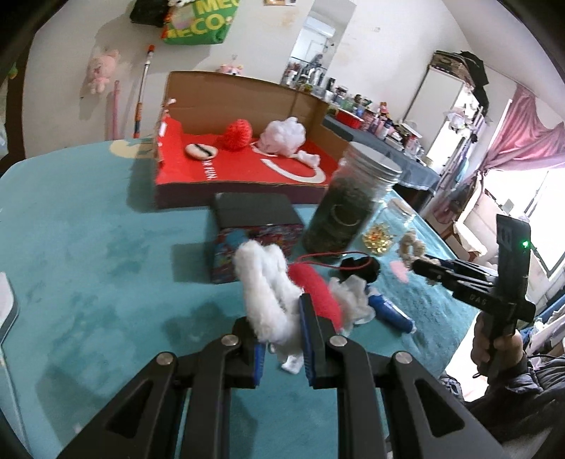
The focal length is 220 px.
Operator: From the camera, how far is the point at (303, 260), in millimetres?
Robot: 233
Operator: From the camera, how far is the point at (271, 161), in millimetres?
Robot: 381
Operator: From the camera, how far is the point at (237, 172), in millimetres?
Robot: 314
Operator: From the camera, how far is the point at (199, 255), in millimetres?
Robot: 192
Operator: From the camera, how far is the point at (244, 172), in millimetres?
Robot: 320
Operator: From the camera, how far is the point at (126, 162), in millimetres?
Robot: 258
